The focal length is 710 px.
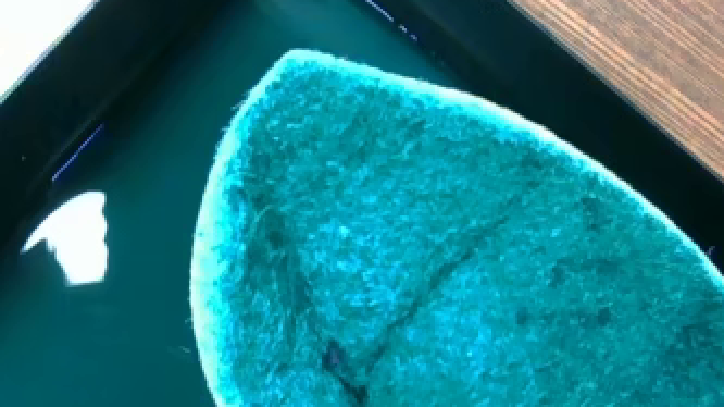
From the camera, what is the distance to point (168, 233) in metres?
0.199

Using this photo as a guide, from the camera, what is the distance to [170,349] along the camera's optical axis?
0.633 feet

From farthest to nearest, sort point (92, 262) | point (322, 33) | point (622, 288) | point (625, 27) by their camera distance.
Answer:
point (625, 27)
point (322, 33)
point (92, 262)
point (622, 288)

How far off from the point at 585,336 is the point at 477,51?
13.6 centimetres

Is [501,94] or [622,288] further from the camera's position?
[501,94]

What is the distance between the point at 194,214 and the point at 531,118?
0.330 feet

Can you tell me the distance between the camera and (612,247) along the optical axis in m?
0.078

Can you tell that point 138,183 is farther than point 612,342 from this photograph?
Yes

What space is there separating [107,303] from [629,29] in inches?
7.27

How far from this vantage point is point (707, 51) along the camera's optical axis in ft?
0.785

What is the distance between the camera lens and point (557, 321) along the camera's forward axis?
8.1 cm

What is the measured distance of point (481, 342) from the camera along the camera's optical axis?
8.3 centimetres

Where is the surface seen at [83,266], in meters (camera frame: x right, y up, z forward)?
(-0.074, -0.017, 0.194)

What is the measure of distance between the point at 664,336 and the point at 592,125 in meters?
0.126

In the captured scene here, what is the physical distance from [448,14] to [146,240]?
10.4 cm

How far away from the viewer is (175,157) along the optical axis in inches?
8.02

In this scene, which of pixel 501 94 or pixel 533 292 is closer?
pixel 533 292

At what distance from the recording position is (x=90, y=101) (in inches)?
7.38

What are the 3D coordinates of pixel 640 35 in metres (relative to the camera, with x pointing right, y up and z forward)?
(0.094, 0.056, 0.237)

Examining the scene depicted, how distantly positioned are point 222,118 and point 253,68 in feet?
0.057

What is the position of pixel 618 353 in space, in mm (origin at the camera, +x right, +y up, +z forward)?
(30, -17, 79)

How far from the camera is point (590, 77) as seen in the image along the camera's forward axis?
18.1cm

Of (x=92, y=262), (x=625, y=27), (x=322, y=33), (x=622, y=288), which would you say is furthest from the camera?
(x=625, y=27)
